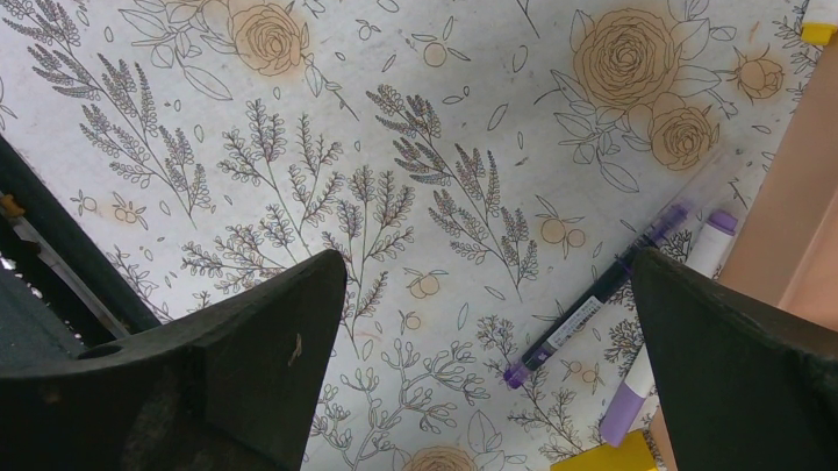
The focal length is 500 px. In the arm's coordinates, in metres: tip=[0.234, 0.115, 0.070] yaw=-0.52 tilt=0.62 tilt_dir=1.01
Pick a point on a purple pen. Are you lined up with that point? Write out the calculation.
Purple pen: at (597, 297)
Going straight down, the gripper lands at: (484, 200)
Offset right in the picture ≈ 0.050 m
Offset up in the picture ≈ -0.043 m
Picture right, in the arm's axes = (cos(yaw), sin(yaw)) = (cos(-0.52), sin(-0.52)) = (0.868, -0.497)
Picture up, in the arm's axes = (-sin(yaw), cos(yaw)) = (0.497, 0.868)
Move = offset right × picture right + offset up × picture up = 0.050 × (0.868, -0.497) + (-0.043) × (0.497, 0.868) = (0.022, -0.062) m
Target = tip + move = (0.234, 0.115) + (0.022, -0.062) = (0.256, 0.053) m
Length of the move = √(0.022² + (-0.062)²) = 0.066 m
Lined up (within 0.02 m)? 0.066 ≥ 0.02, so no
